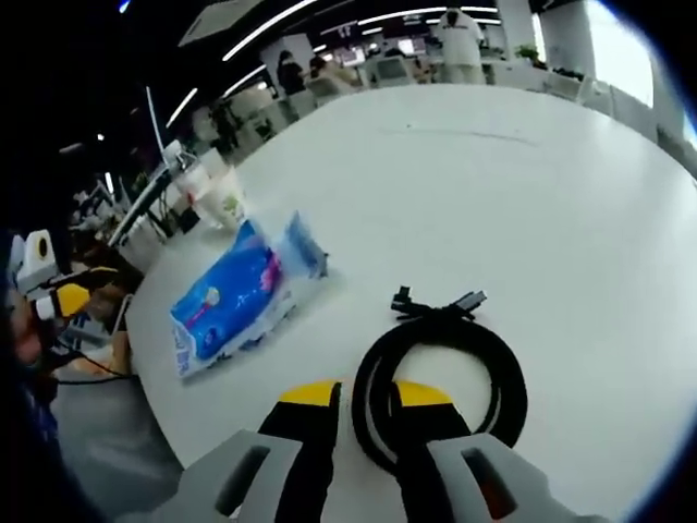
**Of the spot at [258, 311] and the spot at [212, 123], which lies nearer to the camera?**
spot at [258, 311]

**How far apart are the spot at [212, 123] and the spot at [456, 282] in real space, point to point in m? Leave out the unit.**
5.048

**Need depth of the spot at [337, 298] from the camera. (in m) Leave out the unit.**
0.186

